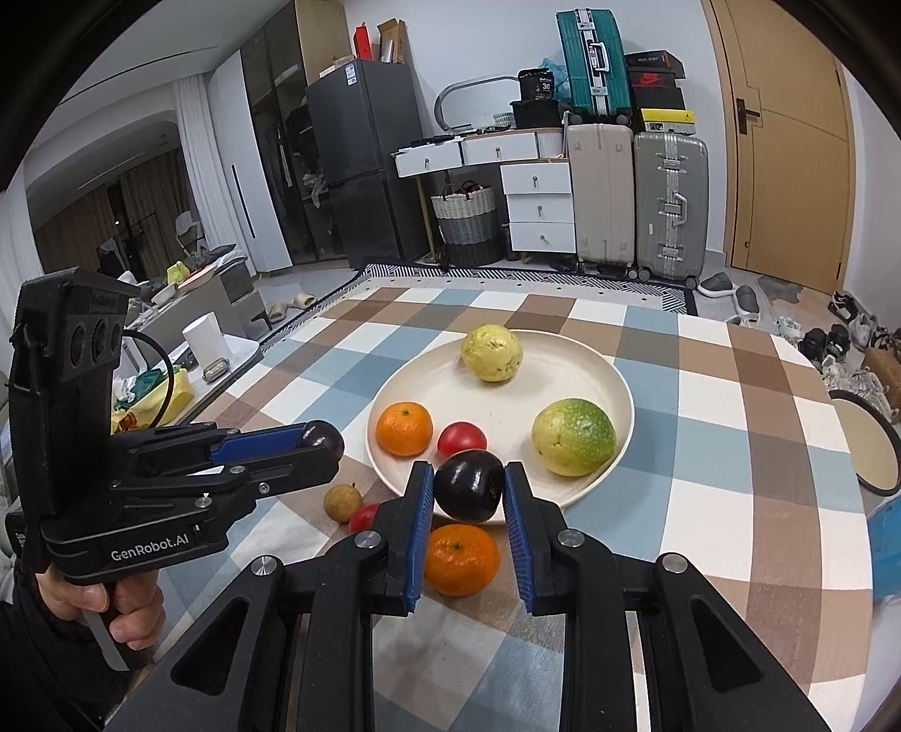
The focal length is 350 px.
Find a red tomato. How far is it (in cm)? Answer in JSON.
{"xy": [461, 436], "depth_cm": 23.4}
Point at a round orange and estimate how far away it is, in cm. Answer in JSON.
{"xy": [405, 428], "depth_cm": 24.5}
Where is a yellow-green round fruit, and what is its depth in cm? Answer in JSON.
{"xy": [493, 352], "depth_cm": 28.8}
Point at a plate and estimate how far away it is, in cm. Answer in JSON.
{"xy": [561, 367], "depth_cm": 31.0}
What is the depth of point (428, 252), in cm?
225.2
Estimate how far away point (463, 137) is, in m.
1.553
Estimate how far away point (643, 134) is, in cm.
110.6
